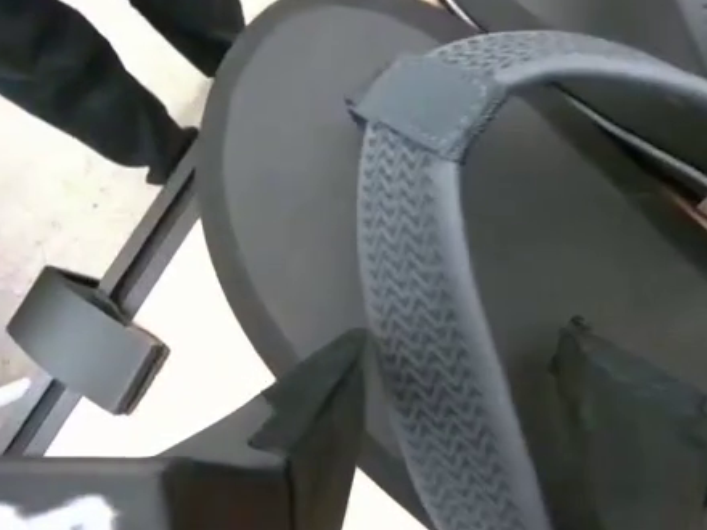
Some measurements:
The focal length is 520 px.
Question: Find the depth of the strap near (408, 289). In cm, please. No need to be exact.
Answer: Looks like 9 centimetres.

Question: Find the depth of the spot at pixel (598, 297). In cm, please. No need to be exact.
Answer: Looks like 13 centimetres.

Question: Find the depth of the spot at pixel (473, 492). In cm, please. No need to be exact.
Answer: Looks like 10 centimetres.

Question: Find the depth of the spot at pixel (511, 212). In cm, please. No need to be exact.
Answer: Looks like 14 centimetres.

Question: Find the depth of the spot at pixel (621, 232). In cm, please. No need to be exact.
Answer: Looks like 13 centimetres.

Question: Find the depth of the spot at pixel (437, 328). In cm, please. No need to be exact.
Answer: Looks like 9 centimetres.

